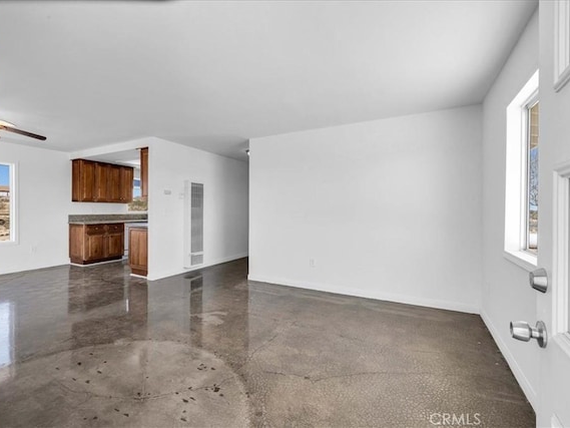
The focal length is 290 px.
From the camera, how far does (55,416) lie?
1.70m

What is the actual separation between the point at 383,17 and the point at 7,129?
369 centimetres

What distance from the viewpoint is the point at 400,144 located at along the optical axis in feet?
12.8

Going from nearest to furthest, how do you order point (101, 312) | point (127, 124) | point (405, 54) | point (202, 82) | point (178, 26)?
point (178, 26)
point (405, 54)
point (202, 82)
point (101, 312)
point (127, 124)

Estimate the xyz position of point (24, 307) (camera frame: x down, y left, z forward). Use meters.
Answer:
(1.15, 3.21, 3.52)

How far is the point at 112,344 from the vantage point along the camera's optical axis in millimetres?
2600

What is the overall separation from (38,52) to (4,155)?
14.3ft

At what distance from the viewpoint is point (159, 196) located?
16.2 ft

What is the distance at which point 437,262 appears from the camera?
3703 millimetres

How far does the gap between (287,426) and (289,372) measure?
1.77 feet

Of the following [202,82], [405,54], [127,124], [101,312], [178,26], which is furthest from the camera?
[127,124]

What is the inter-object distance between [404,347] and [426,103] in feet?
8.71

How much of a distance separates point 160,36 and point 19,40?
103cm

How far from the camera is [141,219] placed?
7.67 m

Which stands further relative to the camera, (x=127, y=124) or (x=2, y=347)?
(x=127, y=124)

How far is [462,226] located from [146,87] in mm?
3852

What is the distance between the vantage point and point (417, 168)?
380 centimetres

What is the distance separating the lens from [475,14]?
74.4 inches

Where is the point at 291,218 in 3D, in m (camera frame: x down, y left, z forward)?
(0.06, -0.09, 4.69)

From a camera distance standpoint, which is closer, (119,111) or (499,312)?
(499,312)

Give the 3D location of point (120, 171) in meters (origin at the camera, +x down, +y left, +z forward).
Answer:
(-1.00, 3.90, 6.83)

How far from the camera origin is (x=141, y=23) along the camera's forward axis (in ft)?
6.30

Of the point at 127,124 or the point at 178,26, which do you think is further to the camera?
the point at 127,124
